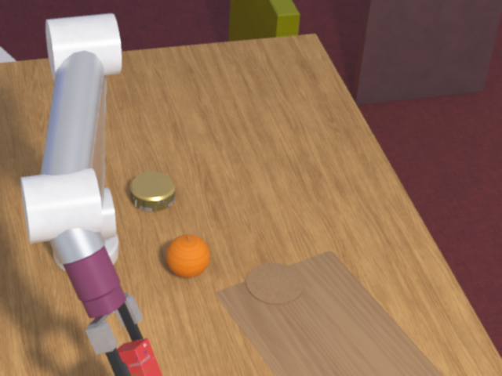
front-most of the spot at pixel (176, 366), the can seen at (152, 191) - The spot at pixel (176, 366).
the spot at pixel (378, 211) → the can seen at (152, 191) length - 0.43 m.
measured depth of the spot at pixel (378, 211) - 2.08 m.
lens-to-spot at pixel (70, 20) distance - 1.54 m.
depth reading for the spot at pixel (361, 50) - 3.63 m.
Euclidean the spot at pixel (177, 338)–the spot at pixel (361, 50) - 2.02 m.
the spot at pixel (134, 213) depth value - 2.04 m.
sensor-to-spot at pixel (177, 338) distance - 1.81 m.
